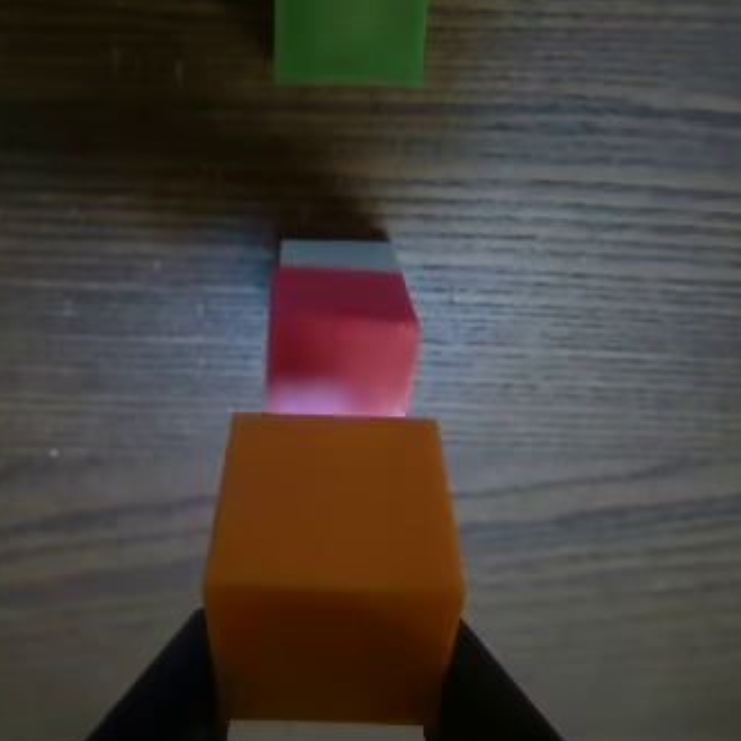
The orange cube measures 0.026 m across.
Of the larger red block and the orange cube, the camera is farther from the larger red block.
Going straight from the orange cube seen at 336,575 to the larger red block seen at 341,320 covers 0.056 m.
